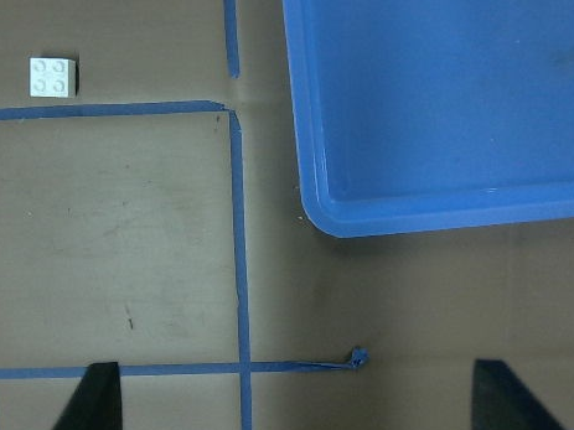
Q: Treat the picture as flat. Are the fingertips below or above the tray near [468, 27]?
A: below
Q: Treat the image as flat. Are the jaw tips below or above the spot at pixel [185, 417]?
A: above
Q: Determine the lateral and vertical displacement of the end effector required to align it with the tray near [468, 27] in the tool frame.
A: right by 6.5 inches, up by 5.2 inches
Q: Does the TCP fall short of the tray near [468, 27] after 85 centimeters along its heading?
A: no
